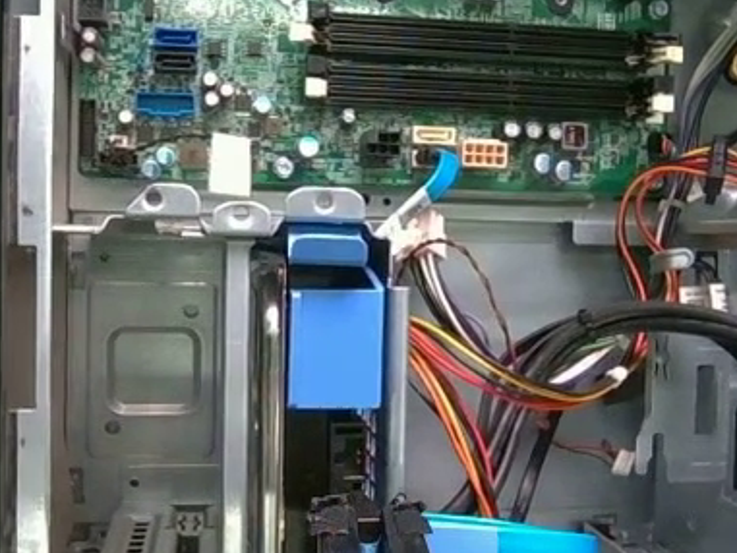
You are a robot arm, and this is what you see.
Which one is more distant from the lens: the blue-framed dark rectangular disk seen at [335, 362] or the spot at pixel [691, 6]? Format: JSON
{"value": "spot at pixel [691, 6]"}
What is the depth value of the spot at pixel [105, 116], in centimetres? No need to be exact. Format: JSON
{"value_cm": 29}
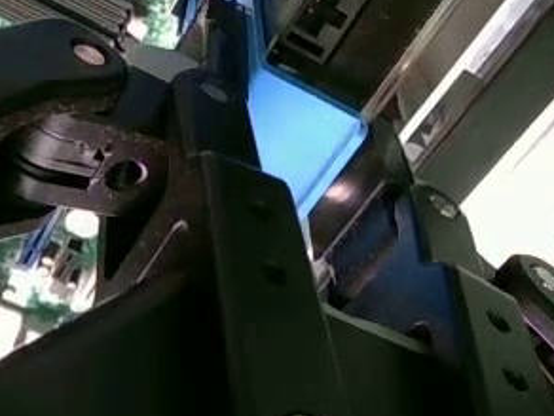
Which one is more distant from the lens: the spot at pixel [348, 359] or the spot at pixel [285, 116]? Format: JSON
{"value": "spot at pixel [285, 116]"}
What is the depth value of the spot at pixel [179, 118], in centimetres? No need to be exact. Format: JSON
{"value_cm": 11}
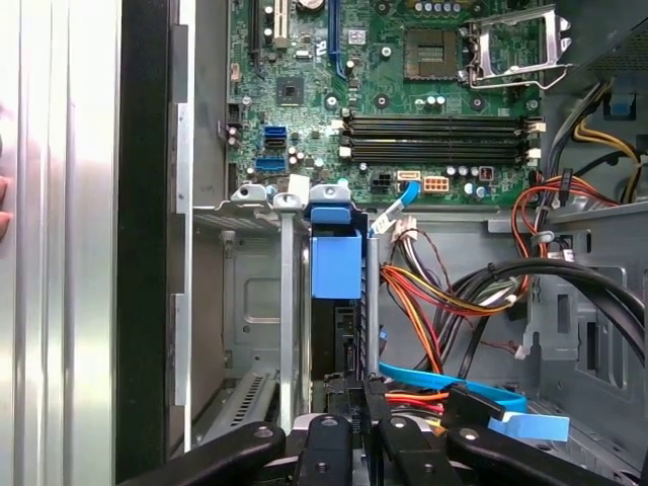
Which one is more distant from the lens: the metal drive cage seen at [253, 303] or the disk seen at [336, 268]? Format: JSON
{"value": "metal drive cage"}
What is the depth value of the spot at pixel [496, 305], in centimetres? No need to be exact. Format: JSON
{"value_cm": 27}
